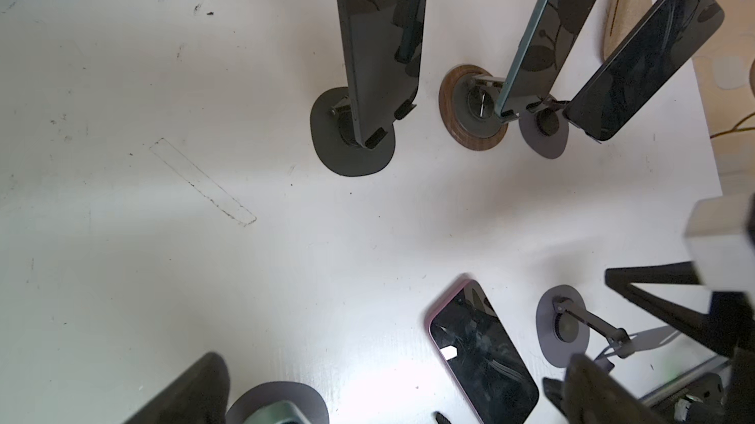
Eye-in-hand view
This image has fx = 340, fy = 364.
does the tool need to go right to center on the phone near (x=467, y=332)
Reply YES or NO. YES
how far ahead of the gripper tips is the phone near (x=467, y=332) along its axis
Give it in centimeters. 16.6
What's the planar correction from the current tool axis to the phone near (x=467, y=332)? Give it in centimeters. right 6.8; down 18.0
